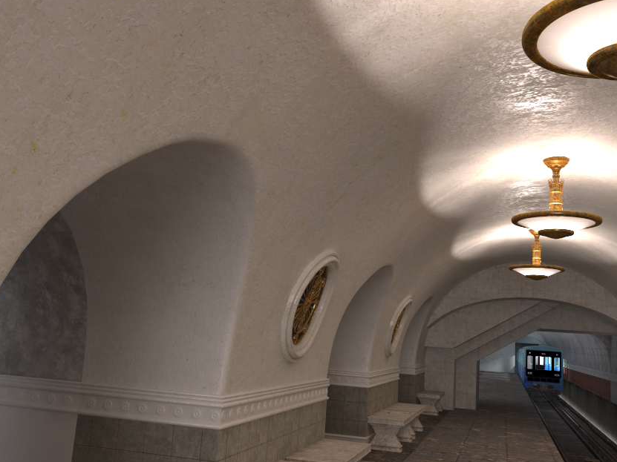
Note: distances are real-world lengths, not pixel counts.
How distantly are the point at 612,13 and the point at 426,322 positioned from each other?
14.6 metres

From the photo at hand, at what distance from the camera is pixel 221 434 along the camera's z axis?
17.3ft

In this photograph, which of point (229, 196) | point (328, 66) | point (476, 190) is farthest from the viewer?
point (476, 190)

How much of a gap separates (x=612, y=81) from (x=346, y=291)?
406 centimetres

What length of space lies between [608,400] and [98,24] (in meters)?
23.3

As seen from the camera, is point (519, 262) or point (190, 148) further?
point (519, 262)

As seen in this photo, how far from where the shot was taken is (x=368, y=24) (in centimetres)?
392

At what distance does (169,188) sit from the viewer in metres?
4.84

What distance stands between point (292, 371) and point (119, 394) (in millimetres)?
2015

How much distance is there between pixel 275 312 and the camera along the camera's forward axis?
615 centimetres

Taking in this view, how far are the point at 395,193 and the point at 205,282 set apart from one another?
269 centimetres

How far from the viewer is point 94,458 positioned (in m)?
5.49

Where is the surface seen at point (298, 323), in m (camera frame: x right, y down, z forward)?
(-0.10, 0.96, 6.88)

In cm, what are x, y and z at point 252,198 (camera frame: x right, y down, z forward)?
(-40, -23, 473)

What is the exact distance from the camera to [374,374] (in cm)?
1135

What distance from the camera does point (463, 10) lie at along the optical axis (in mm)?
4168

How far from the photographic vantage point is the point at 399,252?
9522mm

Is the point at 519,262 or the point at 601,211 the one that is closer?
the point at 601,211

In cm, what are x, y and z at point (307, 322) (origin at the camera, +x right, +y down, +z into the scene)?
(-1, 103, 737)

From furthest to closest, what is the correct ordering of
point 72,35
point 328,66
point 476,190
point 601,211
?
point 601,211 > point 476,190 > point 328,66 > point 72,35

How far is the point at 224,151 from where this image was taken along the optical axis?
415cm

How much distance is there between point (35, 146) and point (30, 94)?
0.25m

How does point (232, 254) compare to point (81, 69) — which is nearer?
point (81, 69)
